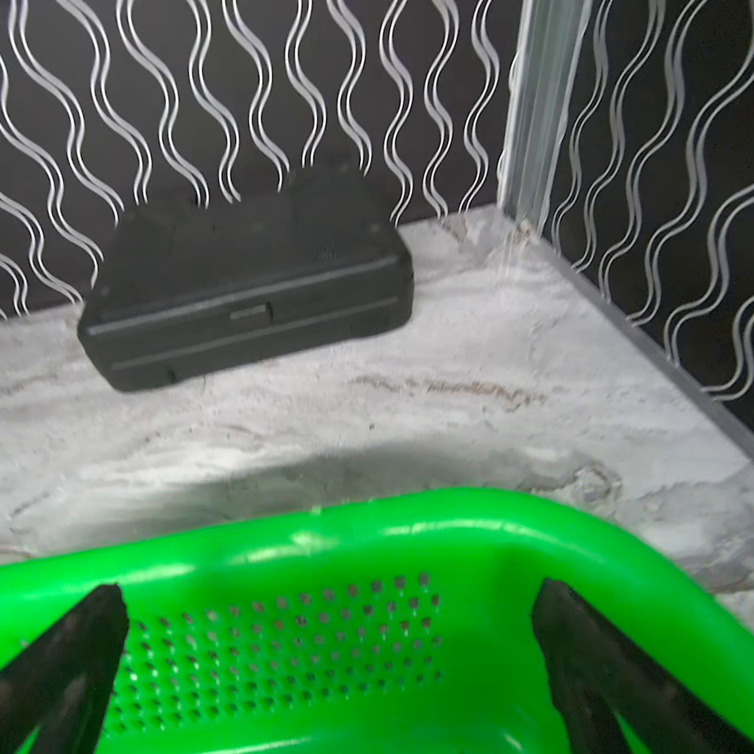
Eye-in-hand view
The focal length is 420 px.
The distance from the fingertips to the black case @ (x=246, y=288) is 0.22 m.
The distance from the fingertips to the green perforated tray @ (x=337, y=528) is 0.03 m.
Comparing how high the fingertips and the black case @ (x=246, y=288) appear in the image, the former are lower.
